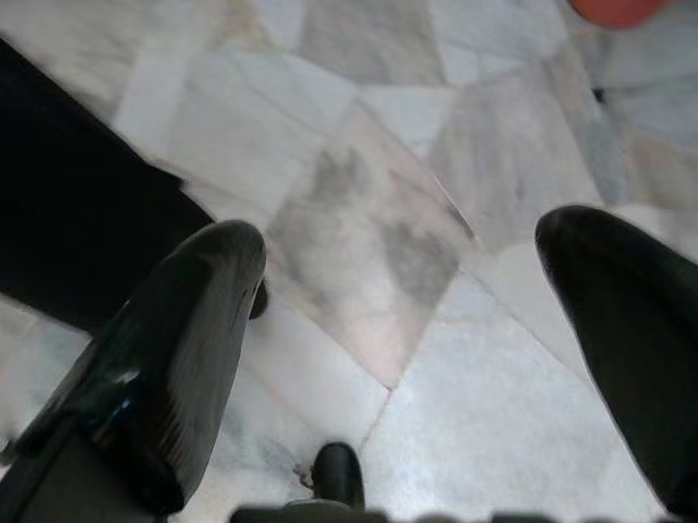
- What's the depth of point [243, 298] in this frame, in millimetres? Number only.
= 89
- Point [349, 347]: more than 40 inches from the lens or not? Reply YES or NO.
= NO
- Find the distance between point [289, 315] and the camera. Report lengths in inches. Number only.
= 27.8
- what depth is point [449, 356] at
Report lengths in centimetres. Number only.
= 68.7
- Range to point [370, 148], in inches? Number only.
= 31.5
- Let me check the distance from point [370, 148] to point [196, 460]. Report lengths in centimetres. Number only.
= 76.6
